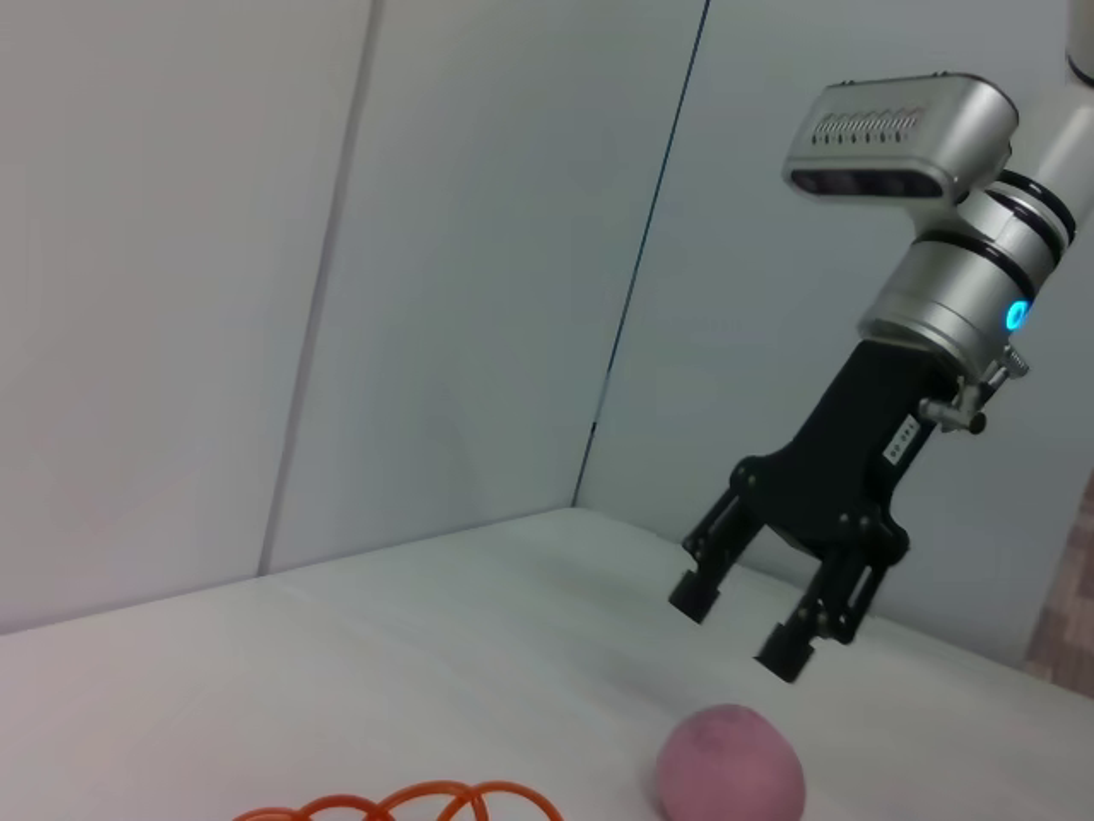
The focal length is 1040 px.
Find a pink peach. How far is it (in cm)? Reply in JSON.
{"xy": [730, 767], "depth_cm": 43.5}
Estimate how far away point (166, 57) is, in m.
0.453
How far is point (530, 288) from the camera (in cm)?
77.3
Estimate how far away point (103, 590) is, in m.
0.518
